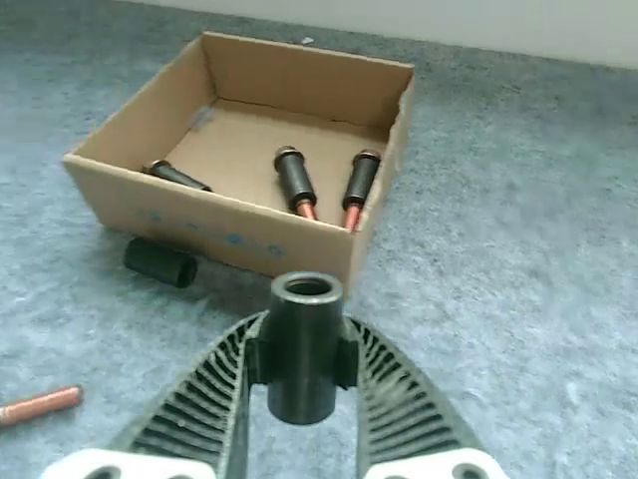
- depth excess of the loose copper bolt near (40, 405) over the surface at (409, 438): 0.11 m
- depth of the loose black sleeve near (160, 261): 0.23 m
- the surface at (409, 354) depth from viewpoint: 0.21 m
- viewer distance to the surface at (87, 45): 0.42 m
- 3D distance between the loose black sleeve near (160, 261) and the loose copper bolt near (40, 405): 0.08 m
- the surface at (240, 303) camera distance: 0.23 m
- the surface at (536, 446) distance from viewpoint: 0.19 m
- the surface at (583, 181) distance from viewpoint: 0.29 m
